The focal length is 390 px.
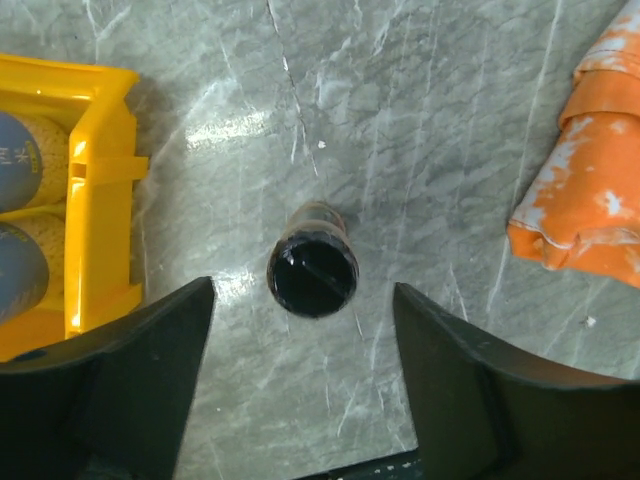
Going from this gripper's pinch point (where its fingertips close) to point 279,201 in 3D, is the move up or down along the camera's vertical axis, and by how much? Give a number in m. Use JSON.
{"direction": "up", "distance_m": 0.046}

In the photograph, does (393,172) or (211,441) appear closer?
(393,172)

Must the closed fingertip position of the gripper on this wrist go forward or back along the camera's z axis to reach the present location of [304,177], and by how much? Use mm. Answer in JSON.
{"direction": "forward", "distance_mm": 119}

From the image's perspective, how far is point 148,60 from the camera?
0.249 m

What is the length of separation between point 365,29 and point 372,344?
0.220m

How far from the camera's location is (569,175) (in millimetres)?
232

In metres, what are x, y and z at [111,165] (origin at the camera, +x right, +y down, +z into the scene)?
(-0.113, -0.042, 0.211)

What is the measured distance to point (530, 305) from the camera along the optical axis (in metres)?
0.294

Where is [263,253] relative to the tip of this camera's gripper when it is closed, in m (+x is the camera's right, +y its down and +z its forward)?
(-0.033, -0.010, 0.131)

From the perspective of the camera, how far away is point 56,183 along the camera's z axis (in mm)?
236

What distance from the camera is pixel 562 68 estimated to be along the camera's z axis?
0.840ft

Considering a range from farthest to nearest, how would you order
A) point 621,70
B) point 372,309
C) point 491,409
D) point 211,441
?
1. point 211,441
2. point 372,309
3. point 621,70
4. point 491,409

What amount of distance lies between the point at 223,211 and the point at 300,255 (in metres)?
0.122

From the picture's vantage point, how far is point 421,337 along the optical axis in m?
0.108

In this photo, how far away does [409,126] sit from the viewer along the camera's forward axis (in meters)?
0.262

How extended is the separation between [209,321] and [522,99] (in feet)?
0.807

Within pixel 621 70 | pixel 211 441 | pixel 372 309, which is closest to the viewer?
pixel 621 70

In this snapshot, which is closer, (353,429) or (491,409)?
(491,409)

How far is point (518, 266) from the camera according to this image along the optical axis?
0.941 ft

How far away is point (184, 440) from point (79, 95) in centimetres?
26.3

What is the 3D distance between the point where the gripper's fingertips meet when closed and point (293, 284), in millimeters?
23

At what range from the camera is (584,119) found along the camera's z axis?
0.235m

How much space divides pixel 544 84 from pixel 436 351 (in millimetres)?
243

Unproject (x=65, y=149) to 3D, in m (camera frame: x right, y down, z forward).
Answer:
(-0.156, -0.057, 0.239)

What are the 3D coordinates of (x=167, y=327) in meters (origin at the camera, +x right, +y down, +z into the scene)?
(-0.040, 0.023, 0.104)

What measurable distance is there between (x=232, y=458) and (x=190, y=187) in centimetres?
22.2
